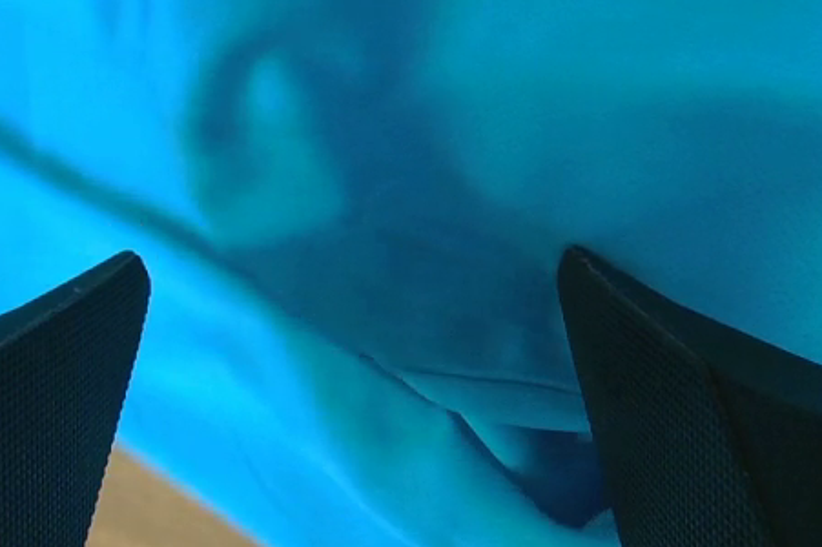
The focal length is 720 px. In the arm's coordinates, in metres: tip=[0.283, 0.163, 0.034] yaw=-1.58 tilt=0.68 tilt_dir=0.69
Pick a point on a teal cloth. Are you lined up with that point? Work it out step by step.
Teal cloth: pixel (197, 39)
Spot straight below the gripper: (367, 250)
Error right in the picture ≈ -0.034 m
Error up in the picture ≈ 0.045 m
Picture right, in the arm's axes = (cos(yaw), sin(yaw)) = (cos(-1.58), sin(-1.58)) = (-0.009, -1.000)
Picture up, in the arm's axes = (-sin(yaw), cos(yaw)) = (1.000, -0.009)
Move = error right · picture right + error up · picture up = -0.034 · (-0.009, -1.000) + 0.045 · (1.000, -0.009) = (0.045, 0.034) m
Goal = tip + move = (0.283, 0.163) + (0.045, 0.034) = (0.328, 0.197) m
Length of the move = √(0.045² + 0.034²) = 0.056 m
Lined up (within 0.02 m)? 0.056 ≥ 0.02, so no
